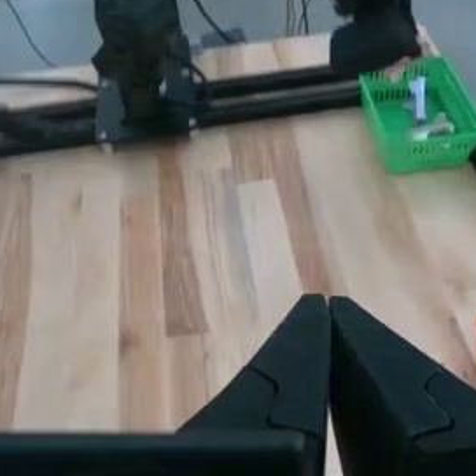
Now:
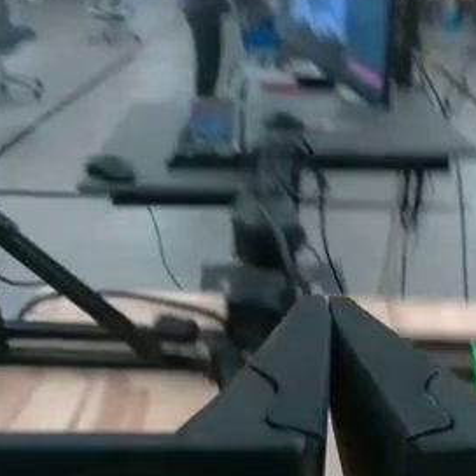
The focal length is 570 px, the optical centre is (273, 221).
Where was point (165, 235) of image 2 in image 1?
[51, 31]
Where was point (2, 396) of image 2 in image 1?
out of view
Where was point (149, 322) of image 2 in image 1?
[21, 106]
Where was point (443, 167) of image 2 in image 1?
out of view
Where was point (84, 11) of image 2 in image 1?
out of view
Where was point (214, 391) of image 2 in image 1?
[99, 160]
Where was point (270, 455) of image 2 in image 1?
on the gripper
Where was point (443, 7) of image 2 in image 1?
out of view
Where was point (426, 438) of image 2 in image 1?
on the gripper
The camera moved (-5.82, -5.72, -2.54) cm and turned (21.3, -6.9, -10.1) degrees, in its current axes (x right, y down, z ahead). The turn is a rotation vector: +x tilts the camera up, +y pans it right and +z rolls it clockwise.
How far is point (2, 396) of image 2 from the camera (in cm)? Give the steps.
Same point in image 1: out of view, so can't triangulate
Depth ≈ 69.2 cm
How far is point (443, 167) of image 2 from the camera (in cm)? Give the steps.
Same point in image 1: out of view, so can't triangulate
Depth ≈ 113.4 cm
